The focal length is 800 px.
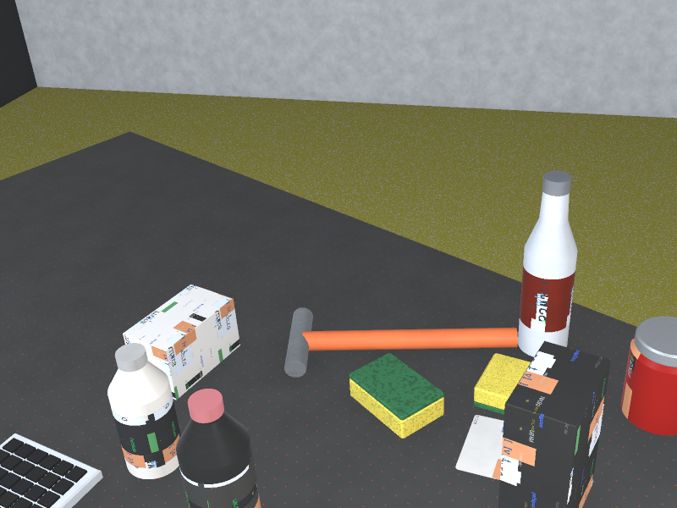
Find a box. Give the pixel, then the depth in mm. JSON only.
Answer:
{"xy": [553, 429], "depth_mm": 663}

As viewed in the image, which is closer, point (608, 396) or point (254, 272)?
point (608, 396)

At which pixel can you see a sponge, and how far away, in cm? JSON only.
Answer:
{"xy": [396, 394], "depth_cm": 88.5}

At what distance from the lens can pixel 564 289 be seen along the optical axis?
926mm

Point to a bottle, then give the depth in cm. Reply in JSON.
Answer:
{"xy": [144, 414], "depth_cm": 79.8}

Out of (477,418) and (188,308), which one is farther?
(188,308)

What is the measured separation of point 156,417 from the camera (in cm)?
80.7

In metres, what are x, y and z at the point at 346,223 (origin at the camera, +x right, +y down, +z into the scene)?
(0.013, -0.050, 1.300)

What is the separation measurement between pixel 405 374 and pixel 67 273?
0.584 m

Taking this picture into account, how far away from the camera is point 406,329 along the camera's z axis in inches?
39.43

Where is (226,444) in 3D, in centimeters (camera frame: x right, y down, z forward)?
(-9.8, 16.6, 69.5)

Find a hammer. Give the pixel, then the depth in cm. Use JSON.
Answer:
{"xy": [385, 339], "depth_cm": 99.3}

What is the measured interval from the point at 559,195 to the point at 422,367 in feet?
0.869

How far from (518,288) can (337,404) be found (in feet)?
1.101

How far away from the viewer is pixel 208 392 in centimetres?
70.1

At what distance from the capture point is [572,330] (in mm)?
1020

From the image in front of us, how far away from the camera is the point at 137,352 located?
0.794 metres

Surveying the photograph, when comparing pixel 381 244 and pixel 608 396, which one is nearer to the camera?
pixel 608 396

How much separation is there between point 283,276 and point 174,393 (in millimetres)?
287

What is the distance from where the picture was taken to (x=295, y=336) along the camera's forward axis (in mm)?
999

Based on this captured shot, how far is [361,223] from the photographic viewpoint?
4.247 ft
